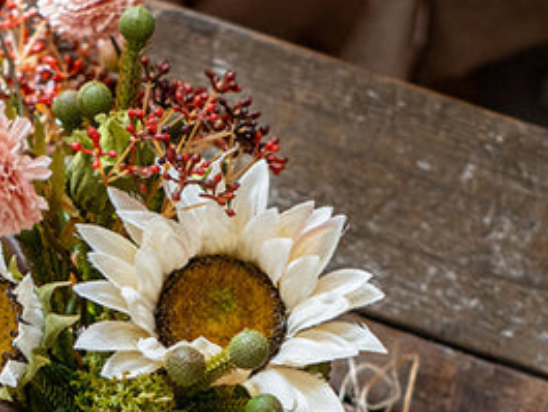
distance from camera to the white sunflower seen at (230,290) (mm): 821
distance from camera to the point at (544,234) (mm): 1105
distance from camera to the point at (408,166) (mm): 1144
distance from camera to the point at (178,222) (mm): 824
